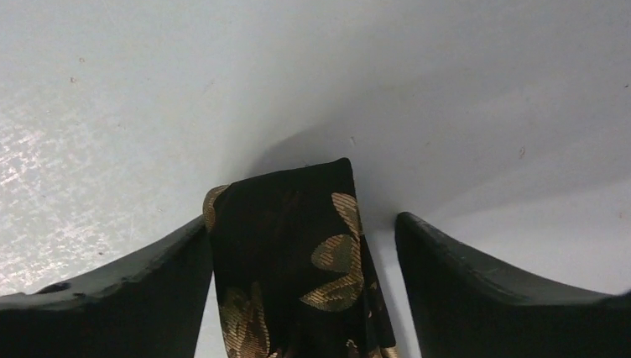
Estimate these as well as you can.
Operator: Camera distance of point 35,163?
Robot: Approx. 13.9cm
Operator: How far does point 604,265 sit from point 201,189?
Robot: Approx. 18.0cm
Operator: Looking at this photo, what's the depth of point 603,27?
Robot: Approx. 12.1cm
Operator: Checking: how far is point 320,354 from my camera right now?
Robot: Approx. 10.9cm
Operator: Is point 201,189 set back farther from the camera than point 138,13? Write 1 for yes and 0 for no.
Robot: 1
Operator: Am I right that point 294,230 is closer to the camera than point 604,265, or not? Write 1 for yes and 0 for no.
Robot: 1
